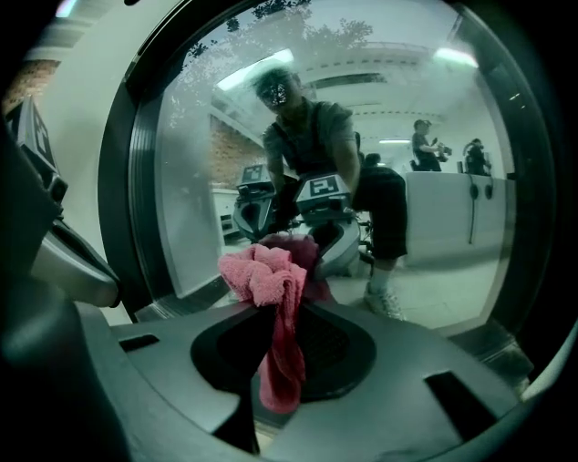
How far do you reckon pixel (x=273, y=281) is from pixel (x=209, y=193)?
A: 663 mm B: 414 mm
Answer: A: 663 mm
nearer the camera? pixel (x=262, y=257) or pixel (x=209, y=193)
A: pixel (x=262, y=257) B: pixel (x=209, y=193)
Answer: A: pixel (x=262, y=257)
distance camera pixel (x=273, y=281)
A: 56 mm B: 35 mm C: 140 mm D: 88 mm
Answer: D: 88 mm
